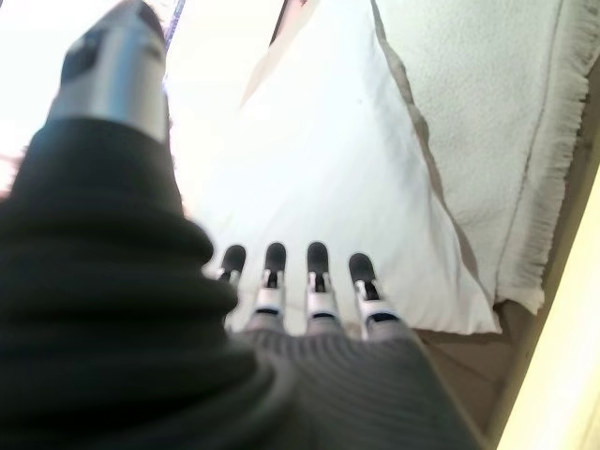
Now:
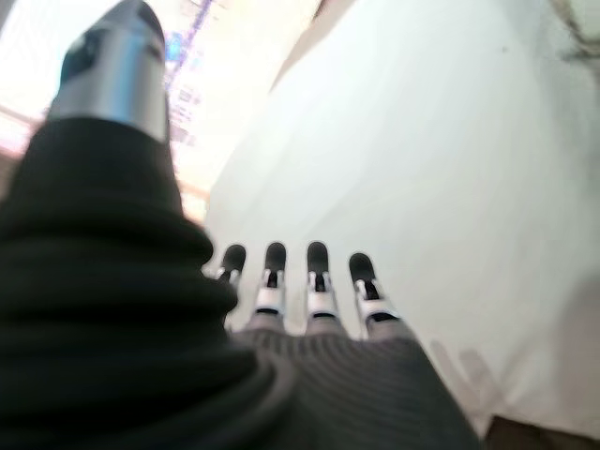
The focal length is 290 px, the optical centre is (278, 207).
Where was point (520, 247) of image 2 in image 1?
[372, 226]
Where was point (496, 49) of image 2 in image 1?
[356, 101]
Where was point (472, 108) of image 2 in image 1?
[345, 141]
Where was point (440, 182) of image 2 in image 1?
[330, 190]
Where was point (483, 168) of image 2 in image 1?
[352, 179]
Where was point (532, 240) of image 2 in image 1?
[377, 221]
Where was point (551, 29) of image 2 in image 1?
[388, 85]
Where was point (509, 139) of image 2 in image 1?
[364, 160]
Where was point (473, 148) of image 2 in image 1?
[346, 167]
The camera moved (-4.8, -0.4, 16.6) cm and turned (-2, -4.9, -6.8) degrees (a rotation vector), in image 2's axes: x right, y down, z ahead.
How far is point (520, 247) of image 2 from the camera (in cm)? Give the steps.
Same point in image 1: (372, 226)
Lens distortion: too large to triangulate
Depth ≈ 28.9 cm
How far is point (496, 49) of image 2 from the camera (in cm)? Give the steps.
Same point in image 1: (356, 101)
Lens distortion: too large to triangulate
Depth ≈ 36.1 cm
